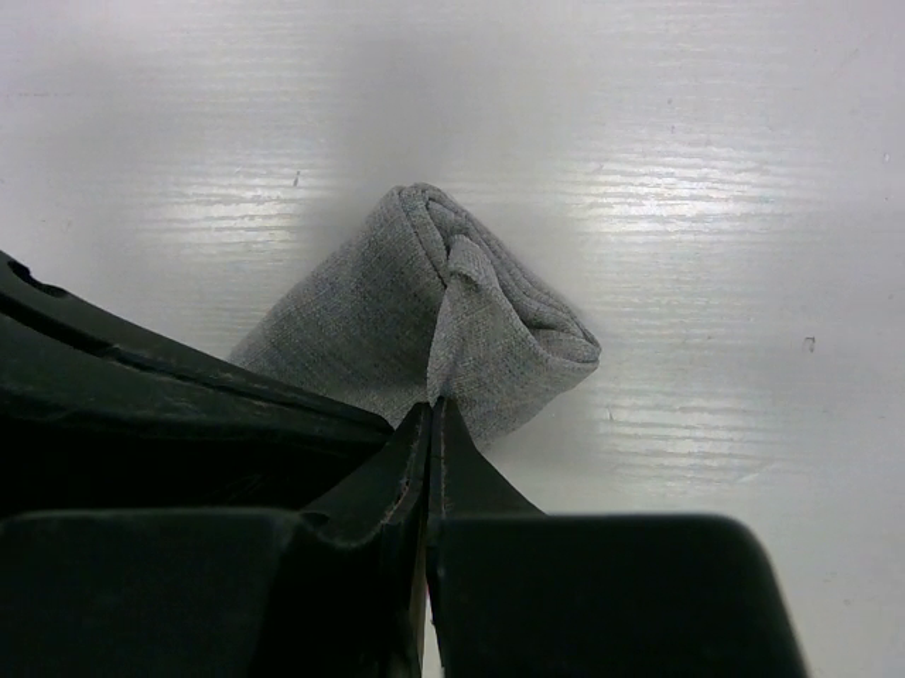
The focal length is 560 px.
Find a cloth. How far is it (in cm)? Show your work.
Location: (422, 311)
Opposite edges: (324, 261), (505, 432)
Span in pixels = √((505 - 324)² + (432 - 261)²) = 249 px
Actual span ≈ 7.5 cm
Depth = focal length · actual span / span in pixels = 560 · 7.5 / 249 = 16.9 cm
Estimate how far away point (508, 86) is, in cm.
16.4
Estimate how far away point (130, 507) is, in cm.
8.8
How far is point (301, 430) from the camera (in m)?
0.105
